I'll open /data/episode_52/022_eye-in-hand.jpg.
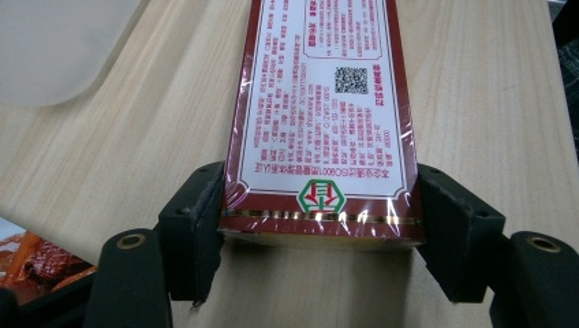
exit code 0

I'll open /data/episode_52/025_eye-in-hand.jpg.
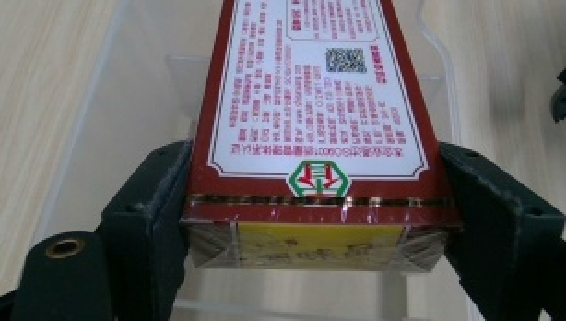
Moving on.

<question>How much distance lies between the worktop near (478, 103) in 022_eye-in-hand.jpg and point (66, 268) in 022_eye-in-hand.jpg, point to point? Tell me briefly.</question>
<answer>Straight line: 6.6 inches.</answer>
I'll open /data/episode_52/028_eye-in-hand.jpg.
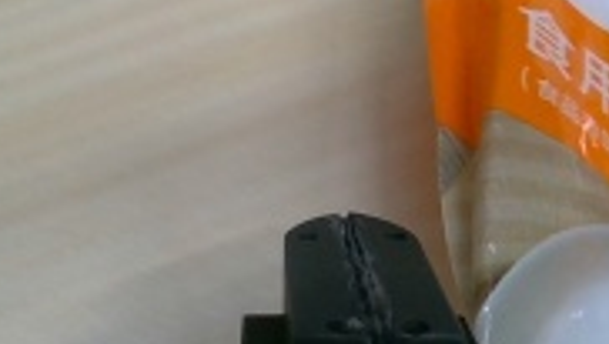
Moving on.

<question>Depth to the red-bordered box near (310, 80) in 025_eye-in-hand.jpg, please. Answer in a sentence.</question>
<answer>I'd say 3.8 inches.</answer>
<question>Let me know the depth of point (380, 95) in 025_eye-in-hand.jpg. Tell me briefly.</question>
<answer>Looks like 3.7 inches.</answer>
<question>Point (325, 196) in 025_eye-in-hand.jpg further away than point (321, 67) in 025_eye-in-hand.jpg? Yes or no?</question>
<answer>no</answer>
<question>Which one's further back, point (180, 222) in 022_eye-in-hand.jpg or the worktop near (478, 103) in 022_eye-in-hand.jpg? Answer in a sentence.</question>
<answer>That's the worktop near (478, 103) in 022_eye-in-hand.jpg.</answer>
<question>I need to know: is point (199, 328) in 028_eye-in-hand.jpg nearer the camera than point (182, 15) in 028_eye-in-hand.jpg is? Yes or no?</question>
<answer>yes</answer>
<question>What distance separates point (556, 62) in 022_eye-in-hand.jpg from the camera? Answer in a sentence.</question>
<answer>That's 5.4 inches.</answer>
